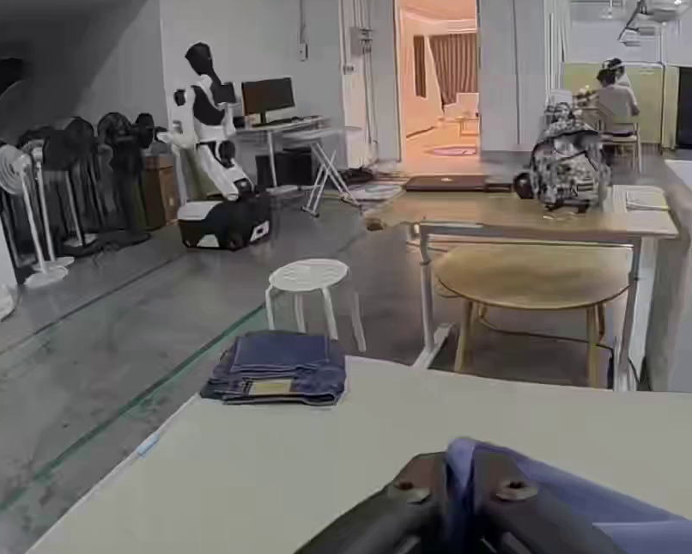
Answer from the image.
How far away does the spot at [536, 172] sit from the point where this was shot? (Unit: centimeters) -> 150.1 cm
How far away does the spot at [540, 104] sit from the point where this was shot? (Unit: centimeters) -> 553.7 cm
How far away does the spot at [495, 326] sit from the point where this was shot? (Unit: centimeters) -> 223.4 cm
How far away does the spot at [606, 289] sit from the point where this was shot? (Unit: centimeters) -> 152.7 cm
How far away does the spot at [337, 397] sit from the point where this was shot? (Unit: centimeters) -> 93.1 cm
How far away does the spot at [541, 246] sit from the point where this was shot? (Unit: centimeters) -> 194.7 cm
